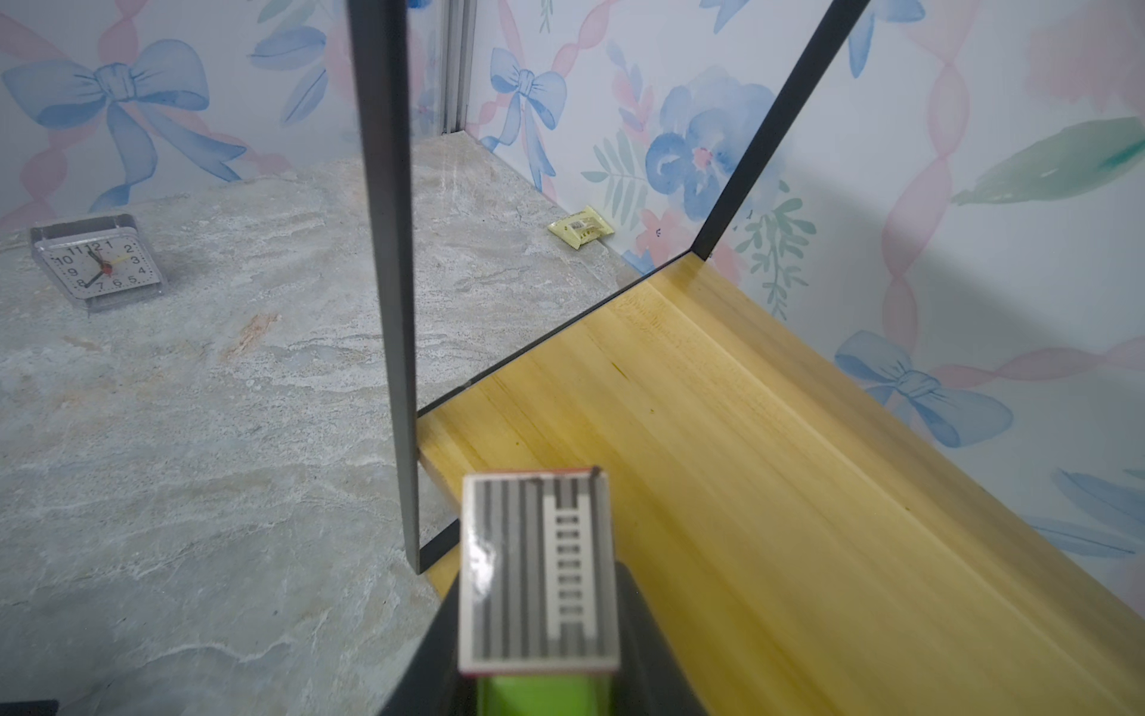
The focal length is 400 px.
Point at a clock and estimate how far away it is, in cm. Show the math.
Position in the image: (93, 252)
Edge pixels: (88, 217), (107, 308)
Span in the image = sqrt((107 - 88)^2 + (308 - 217)^2) = 93 px
Real span ≈ 6.9 cm
Distance = focal length * real span / span in the image = 400 * 6.9 / 93 = 29.7 cm
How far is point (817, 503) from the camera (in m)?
0.16
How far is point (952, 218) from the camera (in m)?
0.34
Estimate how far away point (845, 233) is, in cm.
38.8
